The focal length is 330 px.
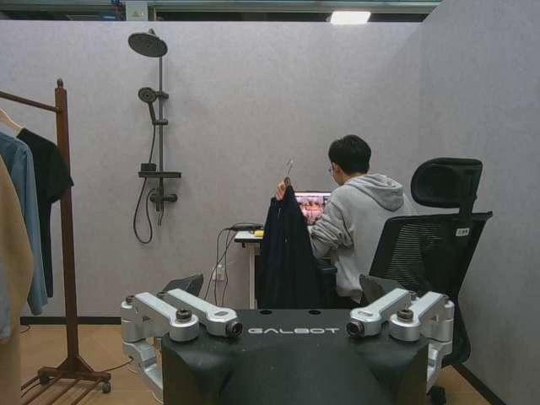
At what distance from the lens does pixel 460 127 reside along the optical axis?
1821mm

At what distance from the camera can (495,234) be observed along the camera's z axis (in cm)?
151.4

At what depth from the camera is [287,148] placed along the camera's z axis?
2.346 m

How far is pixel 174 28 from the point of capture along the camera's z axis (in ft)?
7.389

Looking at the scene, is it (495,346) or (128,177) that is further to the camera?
(128,177)

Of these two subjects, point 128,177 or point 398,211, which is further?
point 128,177

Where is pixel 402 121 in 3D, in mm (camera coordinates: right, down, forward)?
(960, -593, 2330)

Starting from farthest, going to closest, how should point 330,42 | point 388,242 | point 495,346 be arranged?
point 330,42, point 495,346, point 388,242

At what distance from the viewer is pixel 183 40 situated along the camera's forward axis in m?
2.301

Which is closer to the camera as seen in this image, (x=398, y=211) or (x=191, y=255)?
(x=398, y=211)

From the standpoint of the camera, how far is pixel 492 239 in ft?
5.053

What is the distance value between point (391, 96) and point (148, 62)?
68.33 inches

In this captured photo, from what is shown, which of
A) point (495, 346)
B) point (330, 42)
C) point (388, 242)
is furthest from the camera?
point (330, 42)

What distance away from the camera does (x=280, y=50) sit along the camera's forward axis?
2303 mm

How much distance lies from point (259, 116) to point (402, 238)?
4.923 feet

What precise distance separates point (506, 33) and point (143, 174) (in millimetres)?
2128

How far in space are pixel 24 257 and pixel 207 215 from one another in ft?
4.544

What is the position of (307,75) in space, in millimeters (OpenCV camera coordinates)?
(288, -908, 2313)

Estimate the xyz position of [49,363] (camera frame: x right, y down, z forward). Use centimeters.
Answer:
(-127.1, 93.0, 191.3)

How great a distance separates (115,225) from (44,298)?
4.183 feet

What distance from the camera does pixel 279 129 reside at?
7.669ft

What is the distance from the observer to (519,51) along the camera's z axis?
4.571 feet

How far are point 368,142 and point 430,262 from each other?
1278mm
